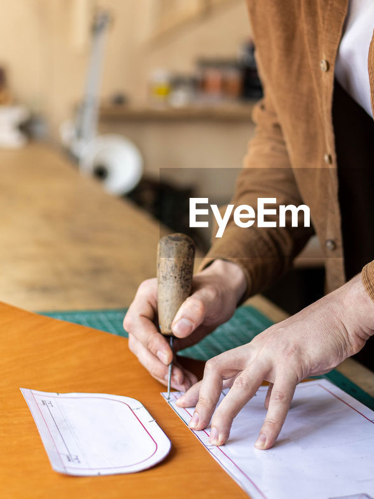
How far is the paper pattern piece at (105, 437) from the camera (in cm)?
80.9
